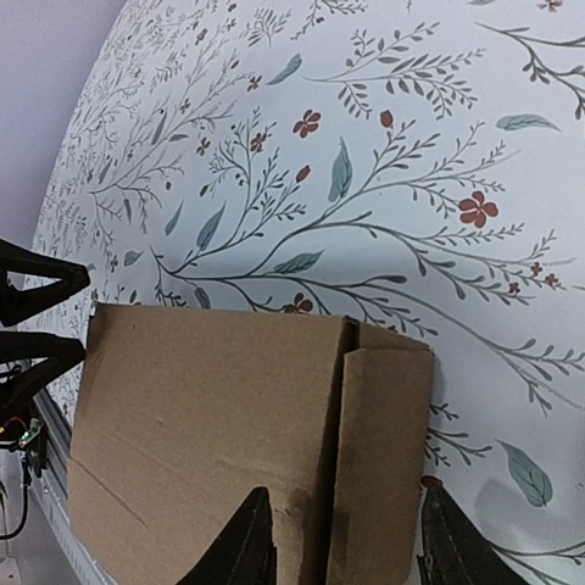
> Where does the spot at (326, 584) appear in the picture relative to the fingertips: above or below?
Below
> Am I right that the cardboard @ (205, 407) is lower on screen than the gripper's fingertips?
No
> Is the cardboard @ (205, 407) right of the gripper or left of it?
Left
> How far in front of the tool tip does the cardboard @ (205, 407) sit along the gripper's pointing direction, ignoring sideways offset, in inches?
Roughly 1.5 in
